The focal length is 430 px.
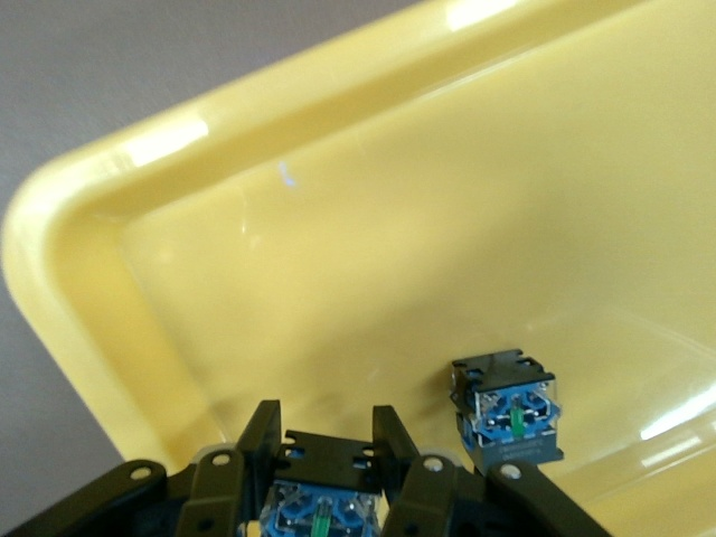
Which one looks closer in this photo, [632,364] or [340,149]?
[340,149]

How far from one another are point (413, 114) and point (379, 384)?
0.114m

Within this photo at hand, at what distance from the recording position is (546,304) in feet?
0.638

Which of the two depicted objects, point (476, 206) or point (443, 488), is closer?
point (443, 488)

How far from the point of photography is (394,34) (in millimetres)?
140

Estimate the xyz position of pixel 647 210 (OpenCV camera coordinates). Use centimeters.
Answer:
(12.7, -2.6, 19.0)

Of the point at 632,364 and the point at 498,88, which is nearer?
the point at 498,88

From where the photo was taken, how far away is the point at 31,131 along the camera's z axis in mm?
151

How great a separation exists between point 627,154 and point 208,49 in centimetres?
17.2

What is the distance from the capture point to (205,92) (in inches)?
6.11

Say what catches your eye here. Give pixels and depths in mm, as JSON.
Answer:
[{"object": "yellow tray", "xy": [336, 224], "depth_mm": 173}]

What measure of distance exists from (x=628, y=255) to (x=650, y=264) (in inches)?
0.51

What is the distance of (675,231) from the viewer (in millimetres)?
194

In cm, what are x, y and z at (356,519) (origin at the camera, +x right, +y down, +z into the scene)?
(-0.1, 7.4, 12.8)

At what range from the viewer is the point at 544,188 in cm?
18.1

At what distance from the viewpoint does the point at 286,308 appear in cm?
17.8

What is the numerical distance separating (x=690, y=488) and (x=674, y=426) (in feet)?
0.102

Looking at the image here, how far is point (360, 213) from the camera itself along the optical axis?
0.173 meters
